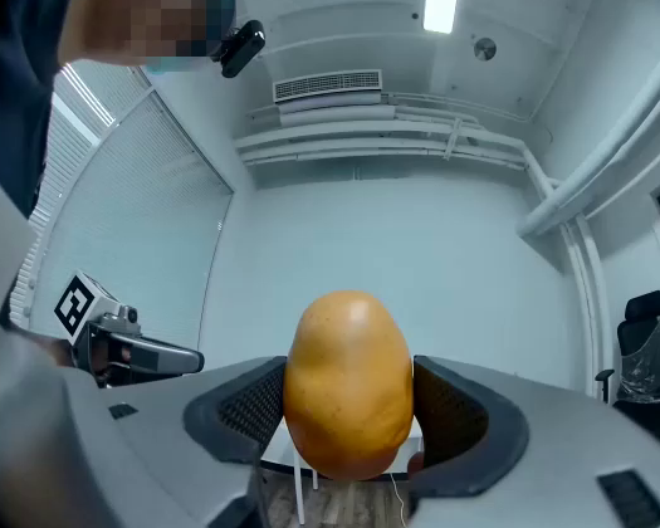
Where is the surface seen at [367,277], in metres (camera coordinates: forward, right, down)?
(1.499, 0.302, 0.107)

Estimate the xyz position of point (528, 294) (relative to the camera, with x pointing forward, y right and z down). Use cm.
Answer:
(112.8, 171.6, 27.8)

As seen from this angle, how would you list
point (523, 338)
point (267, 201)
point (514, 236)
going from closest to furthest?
point (523, 338) → point (514, 236) → point (267, 201)

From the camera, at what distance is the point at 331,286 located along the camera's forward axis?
1.534 metres

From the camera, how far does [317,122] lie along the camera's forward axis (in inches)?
57.74

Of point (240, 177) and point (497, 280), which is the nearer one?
point (497, 280)

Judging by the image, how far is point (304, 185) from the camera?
1.990 metres

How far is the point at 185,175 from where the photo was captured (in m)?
1.165

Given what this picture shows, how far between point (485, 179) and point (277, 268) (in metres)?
2.416

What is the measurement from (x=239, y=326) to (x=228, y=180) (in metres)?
1.310

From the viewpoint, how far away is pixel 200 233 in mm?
1359

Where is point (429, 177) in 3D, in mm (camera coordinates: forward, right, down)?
(1730, 1030, -919)

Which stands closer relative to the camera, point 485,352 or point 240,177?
point 485,352

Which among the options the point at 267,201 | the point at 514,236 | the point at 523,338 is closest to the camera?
the point at 523,338

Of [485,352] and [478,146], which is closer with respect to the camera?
[485,352]

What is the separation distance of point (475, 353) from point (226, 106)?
304.6cm

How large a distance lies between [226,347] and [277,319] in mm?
539

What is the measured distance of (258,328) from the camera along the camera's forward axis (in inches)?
59.86

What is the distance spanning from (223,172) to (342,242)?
4.108 ft

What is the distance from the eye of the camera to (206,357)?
142.1cm

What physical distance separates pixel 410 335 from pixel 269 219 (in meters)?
1.689

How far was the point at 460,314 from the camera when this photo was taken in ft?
4.068

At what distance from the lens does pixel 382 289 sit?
4.722 ft
